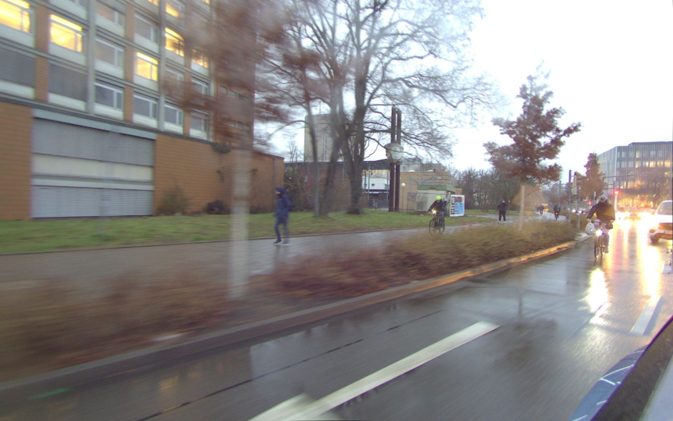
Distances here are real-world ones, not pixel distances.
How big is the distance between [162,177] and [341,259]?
17.5 m

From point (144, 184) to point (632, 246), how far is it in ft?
77.6

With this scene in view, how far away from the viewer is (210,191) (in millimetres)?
24112

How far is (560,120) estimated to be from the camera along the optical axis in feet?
40.5

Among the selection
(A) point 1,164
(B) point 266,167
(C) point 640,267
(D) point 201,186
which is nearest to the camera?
(C) point 640,267

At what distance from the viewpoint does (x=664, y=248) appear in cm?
1334

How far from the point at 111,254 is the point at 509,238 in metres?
10.5

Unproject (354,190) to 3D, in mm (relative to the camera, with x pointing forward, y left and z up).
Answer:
(24109, -1596, 1057)

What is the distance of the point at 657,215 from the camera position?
53.7 feet

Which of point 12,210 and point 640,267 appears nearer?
point 640,267

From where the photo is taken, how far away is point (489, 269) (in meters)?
8.44

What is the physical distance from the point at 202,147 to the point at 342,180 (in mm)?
11840

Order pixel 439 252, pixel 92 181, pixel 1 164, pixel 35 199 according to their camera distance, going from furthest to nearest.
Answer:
pixel 92 181
pixel 35 199
pixel 1 164
pixel 439 252

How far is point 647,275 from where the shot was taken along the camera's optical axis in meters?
7.85

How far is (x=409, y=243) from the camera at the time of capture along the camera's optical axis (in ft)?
25.2

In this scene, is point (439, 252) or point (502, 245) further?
point (502, 245)

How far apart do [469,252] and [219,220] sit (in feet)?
38.5

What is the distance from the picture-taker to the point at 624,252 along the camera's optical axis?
1195 cm

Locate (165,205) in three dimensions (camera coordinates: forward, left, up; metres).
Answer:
(20.61, 9.88, 0.05)

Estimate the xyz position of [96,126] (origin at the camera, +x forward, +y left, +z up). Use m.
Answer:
(17.43, 11.80, 3.85)

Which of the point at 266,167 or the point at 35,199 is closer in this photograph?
the point at 35,199

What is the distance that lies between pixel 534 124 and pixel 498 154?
1.47m

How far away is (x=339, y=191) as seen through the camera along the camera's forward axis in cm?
3118
